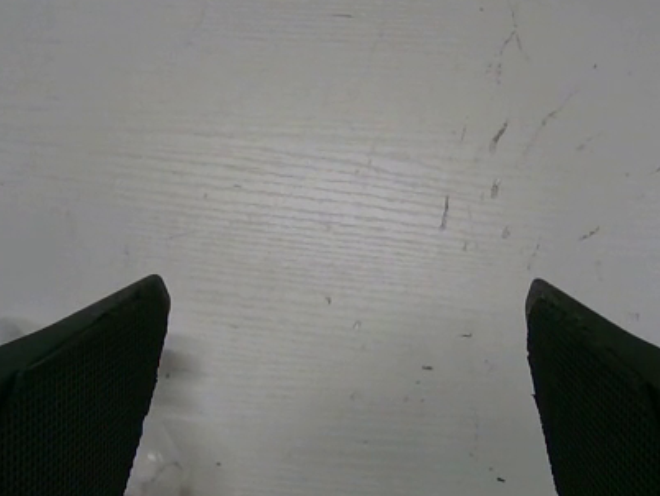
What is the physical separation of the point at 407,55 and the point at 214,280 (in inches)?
5.46

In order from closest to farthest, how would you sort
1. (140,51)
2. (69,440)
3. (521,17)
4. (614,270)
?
(69,440)
(614,270)
(521,17)
(140,51)

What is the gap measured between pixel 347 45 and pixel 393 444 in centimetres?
18.4

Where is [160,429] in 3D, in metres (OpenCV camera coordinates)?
(-0.072, 0.077, 0.280)

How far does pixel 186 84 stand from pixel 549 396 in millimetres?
244

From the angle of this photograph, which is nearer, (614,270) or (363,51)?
(614,270)

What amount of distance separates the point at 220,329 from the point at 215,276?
0.02m

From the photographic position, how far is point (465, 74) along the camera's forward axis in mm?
297

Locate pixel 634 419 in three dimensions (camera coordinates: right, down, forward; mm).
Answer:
(41, 23, 85)

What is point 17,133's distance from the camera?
12.56 inches

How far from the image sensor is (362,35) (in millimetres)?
307

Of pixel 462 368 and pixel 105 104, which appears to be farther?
pixel 105 104

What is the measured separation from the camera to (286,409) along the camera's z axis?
0.913 ft

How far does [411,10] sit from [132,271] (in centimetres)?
18.0

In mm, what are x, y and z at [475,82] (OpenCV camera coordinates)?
(68, -78, 296)

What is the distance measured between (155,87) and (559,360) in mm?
254

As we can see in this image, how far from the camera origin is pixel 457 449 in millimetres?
266

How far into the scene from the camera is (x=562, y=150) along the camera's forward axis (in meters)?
0.28

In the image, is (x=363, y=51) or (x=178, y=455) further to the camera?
(x=363, y=51)

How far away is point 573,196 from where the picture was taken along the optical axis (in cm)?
28.0

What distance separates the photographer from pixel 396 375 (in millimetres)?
275

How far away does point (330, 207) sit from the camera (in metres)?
0.29

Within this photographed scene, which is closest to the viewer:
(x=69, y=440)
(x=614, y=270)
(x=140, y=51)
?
(x=69, y=440)
